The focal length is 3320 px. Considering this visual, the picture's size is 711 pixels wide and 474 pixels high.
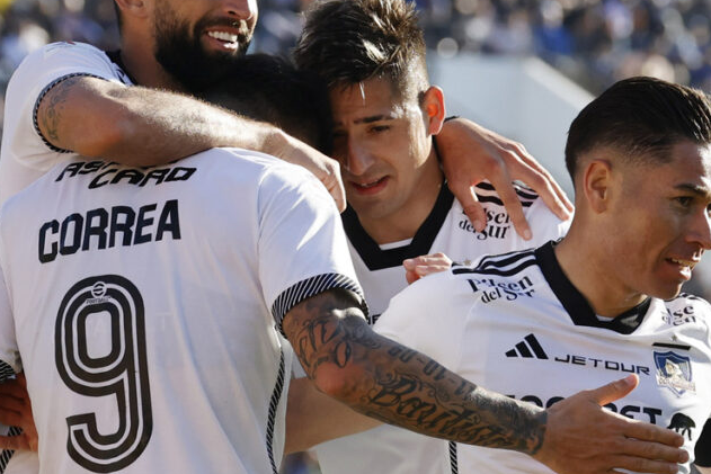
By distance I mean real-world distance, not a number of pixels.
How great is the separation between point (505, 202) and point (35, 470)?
2.41 m

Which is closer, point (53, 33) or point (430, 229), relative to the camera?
point (430, 229)

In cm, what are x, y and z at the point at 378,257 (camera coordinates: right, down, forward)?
(7, 6, 974)

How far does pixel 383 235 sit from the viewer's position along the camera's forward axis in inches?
386

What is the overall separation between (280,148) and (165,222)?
0.72 m

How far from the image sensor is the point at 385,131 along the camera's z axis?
9587 millimetres

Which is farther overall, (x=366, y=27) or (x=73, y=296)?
(x=366, y=27)

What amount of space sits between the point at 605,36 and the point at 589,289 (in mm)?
36171

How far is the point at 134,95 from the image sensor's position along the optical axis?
7.66 meters

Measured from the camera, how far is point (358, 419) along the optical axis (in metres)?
8.33

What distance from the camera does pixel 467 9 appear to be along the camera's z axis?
4272cm

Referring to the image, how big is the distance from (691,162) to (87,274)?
1.53 meters

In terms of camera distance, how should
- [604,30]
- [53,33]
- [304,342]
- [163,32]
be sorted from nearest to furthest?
[304,342], [163,32], [53,33], [604,30]

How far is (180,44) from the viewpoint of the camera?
346 inches

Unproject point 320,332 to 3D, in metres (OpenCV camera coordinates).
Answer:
(-0.07, 0.20, 6.77)

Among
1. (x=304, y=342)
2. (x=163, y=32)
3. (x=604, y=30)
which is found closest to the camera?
(x=304, y=342)

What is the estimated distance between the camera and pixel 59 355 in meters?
7.24

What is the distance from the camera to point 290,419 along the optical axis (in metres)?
8.35

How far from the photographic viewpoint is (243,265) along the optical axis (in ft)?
23.3

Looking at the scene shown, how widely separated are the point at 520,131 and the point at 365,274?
32705 mm

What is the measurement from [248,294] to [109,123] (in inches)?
23.9

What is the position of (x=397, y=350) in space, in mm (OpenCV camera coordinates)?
(86, 233, 6811)

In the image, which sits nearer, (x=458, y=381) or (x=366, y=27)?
(x=458, y=381)
